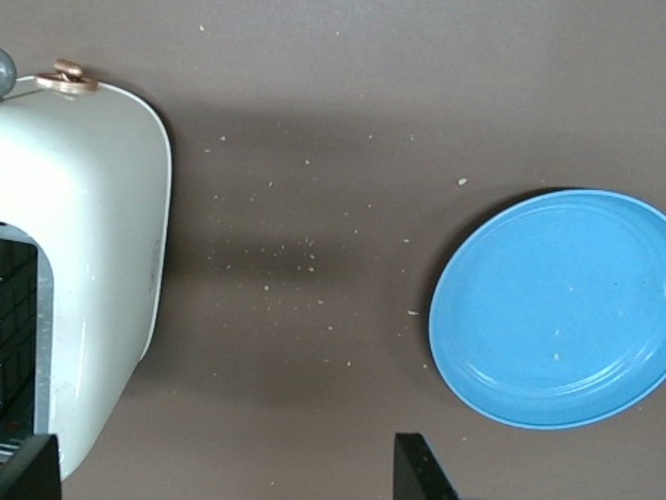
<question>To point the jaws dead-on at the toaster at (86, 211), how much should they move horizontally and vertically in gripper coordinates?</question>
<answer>To line the gripper up with the toaster at (86, 211) in its own frame, it should move 75 mm to the left and 62 mm up.</answer>
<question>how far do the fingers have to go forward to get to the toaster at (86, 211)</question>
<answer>The approach-axis offset between the TCP and the toaster at (86, 211) is 113 mm.</answer>
